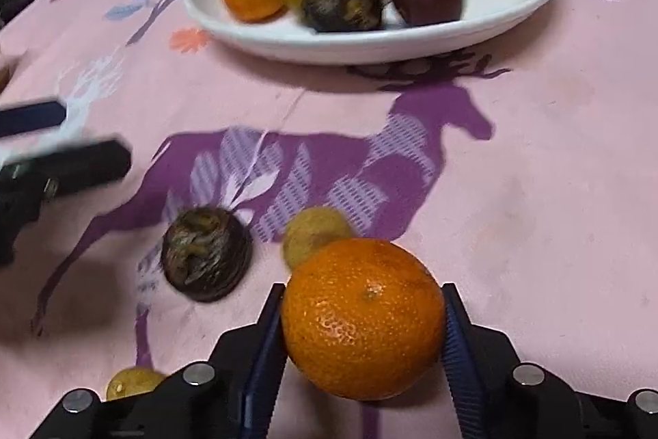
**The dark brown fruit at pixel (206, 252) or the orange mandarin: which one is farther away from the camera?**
The dark brown fruit.

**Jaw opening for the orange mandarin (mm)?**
40mm.

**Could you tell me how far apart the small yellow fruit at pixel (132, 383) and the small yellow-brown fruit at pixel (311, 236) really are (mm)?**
76mm.

